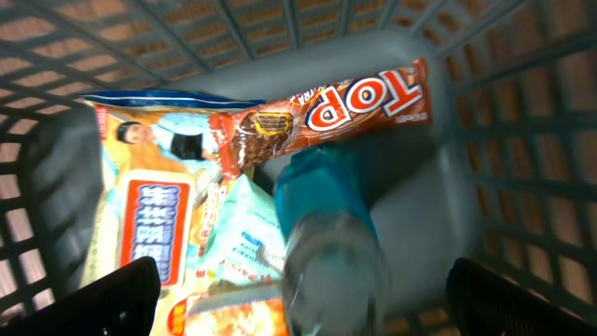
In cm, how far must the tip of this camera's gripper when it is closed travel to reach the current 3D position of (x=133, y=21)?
14.8

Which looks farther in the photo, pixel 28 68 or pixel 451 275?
pixel 28 68

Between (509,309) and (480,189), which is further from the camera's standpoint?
(480,189)

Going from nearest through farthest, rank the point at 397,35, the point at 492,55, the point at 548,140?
1. the point at 548,140
2. the point at 492,55
3. the point at 397,35

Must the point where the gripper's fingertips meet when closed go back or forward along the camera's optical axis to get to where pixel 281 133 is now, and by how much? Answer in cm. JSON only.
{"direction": "forward", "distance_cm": 13.2}

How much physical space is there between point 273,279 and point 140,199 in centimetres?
11.8

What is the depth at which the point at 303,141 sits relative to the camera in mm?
239

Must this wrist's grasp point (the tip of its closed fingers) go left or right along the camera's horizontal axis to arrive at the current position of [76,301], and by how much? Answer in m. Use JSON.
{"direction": "left", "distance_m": 0.048}

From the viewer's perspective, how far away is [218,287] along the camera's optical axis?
0.783ft

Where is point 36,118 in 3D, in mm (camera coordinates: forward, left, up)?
(232, 205, 39)

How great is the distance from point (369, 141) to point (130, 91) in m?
0.190

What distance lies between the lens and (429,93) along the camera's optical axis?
0.786 ft

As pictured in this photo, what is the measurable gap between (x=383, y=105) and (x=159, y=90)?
0.174 metres

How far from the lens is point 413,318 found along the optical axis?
241 mm

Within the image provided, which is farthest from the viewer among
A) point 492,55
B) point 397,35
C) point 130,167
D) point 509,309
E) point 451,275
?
point 397,35

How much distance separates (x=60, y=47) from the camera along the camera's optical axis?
6.19 inches

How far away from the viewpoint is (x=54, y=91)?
0.202m

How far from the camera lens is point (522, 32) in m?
0.160

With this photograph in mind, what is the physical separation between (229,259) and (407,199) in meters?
0.151

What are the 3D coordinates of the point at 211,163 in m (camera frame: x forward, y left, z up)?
(0.234, 0.069, 0.004)

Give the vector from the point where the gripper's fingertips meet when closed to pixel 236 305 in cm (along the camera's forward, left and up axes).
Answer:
(12.7, 4.6, -6.7)

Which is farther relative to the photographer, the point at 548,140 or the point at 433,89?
the point at 433,89

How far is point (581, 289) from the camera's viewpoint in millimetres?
164

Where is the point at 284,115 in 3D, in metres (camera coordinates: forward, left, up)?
(0.222, 0.012, 0.039)

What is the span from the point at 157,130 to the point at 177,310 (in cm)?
14.3

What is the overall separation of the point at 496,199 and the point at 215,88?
0.230m

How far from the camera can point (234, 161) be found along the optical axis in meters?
0.232
